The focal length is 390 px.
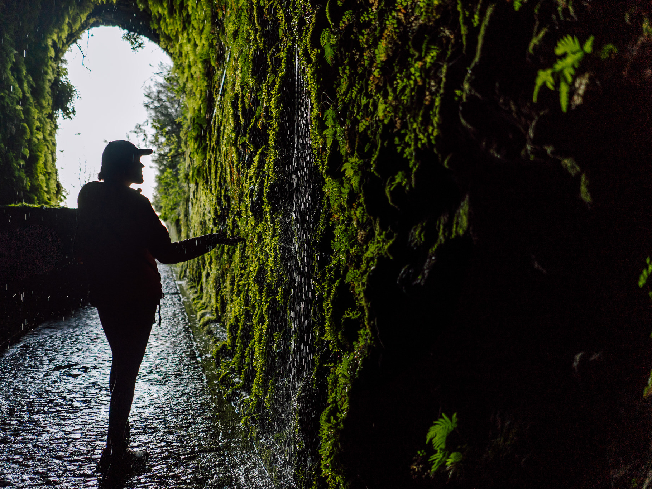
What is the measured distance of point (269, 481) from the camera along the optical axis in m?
2.21

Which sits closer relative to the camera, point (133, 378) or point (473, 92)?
point (473, 92)

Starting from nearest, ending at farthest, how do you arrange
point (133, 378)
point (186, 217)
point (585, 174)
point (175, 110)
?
1. point (585, 174)
2. point (133, 378)
3. point (186, 217)
4. point (175, 110)

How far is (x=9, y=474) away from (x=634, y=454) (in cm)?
299

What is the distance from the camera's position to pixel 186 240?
242cm

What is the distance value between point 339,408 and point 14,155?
744cm

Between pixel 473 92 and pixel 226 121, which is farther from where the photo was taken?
pixel 226 121

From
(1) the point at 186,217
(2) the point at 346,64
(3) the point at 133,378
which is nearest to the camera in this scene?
(2) the point at 346,64

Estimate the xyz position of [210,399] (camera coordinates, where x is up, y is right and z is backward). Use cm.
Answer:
(-132, -98, -326)

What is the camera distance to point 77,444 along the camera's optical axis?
2519 millimetres

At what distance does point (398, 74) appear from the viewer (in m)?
1.21

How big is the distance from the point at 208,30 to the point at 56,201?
5627mm

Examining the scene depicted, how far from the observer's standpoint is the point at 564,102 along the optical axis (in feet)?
2.75

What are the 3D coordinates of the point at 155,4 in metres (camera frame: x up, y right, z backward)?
(4.39, -3.12, -6.98)

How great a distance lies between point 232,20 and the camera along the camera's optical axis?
3.67m

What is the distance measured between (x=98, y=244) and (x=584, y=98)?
241cm

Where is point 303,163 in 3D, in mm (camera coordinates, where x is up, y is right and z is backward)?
(433, -122, -2058)

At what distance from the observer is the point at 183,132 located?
8417mm

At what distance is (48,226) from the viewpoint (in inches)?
221

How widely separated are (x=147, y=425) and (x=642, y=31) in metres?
3.29

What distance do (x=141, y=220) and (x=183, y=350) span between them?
264 cm

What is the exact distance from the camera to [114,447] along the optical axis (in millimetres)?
2320
